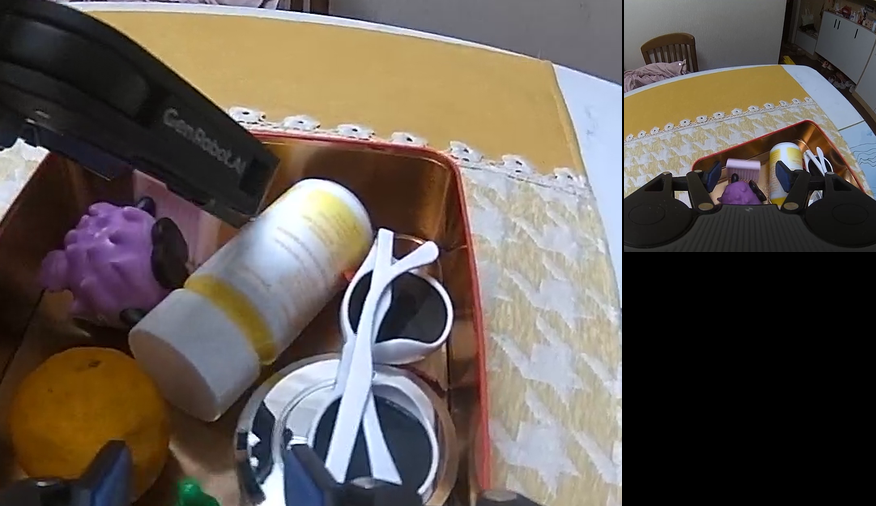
> What's the depth to the spot at pixel (x=438, y=115)? [inches] A rough figure will do.
The distance from the camera to the spot at pixel (x=438, y=115) is 16 in.
> Which of these two is further from the camera: the red tin near (x=465, y=249), the spot at pixel (x=458, y=156)?
Between the red tin near (x=465, y=249) and the spot at pixel (x=458, y=156), the object deeper in the scene is the spot at pixel (x=458, y=156).
> Determine whether the spot at pixel (x=572, y=95) is located at a distance greater than 40 in from the camera.
no
> Measure the straight-line distance from the spot at pixel (x=443, y=293) to the spot at pixel (x=350, y=35). [inches] A rough figure will do.
In the real scene, the spot at pixel (x=443, y=293) and the spot at pixel (x=350, y=35) are separated by 13 in, point to point.
> please estimate depth for the spot at pixel (x=350, y=35)
[inches] A rough figure will do.
The z-distance from the camera to the spot at pixel (x=350, y=35) is 19 in.
> What's the distance to the spot at pixel (x=26, y=465) from the camera position? [inches] A rough figure will do.
The spot at pixel (x=26, y=465) is at a depth of 7 in.
